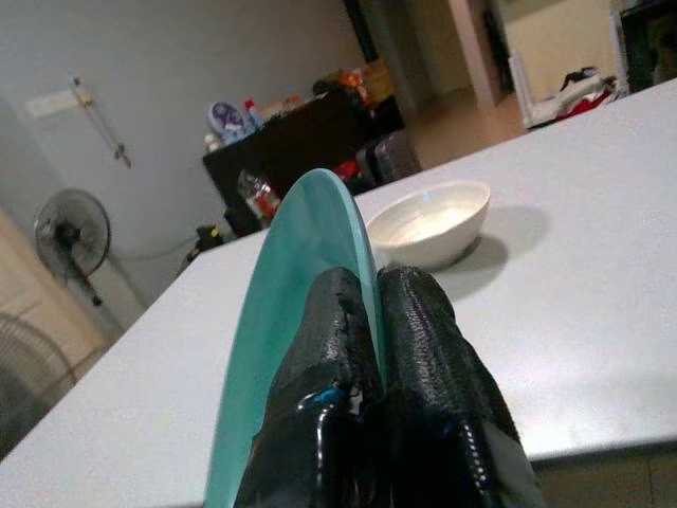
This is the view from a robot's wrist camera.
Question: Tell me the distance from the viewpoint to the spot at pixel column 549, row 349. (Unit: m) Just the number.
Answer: 0.330

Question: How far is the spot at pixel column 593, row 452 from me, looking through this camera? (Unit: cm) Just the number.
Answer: 25.2

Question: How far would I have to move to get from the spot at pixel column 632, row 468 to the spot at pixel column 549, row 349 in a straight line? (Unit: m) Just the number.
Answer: 0.101

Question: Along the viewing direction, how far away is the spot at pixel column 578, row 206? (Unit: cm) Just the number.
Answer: 48.4

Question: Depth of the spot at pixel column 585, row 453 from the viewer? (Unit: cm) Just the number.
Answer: 25.4

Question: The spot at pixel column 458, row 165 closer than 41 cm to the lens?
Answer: no

